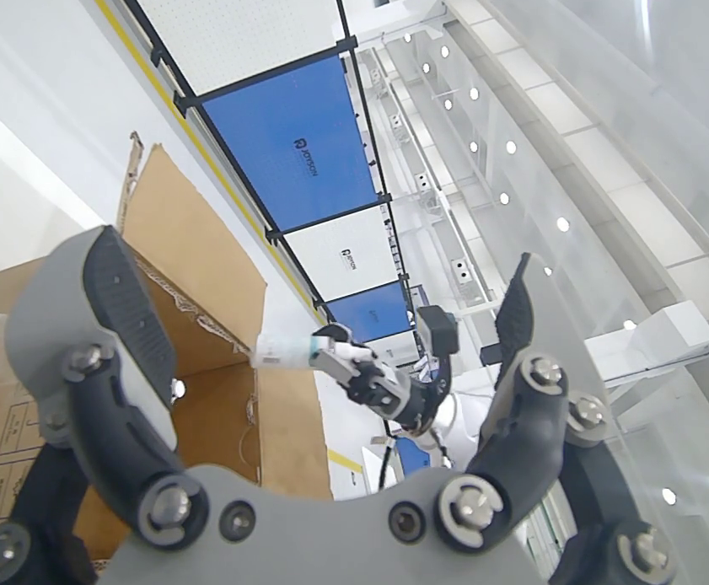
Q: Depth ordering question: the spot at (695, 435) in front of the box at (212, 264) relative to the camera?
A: no
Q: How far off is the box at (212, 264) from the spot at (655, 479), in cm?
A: 682.4cm
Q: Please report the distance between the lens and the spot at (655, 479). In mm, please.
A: 5474mm
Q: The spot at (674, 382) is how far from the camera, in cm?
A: 474.6cm
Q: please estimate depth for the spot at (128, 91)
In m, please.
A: 1.749m
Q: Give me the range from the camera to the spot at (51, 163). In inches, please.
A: 47.6in
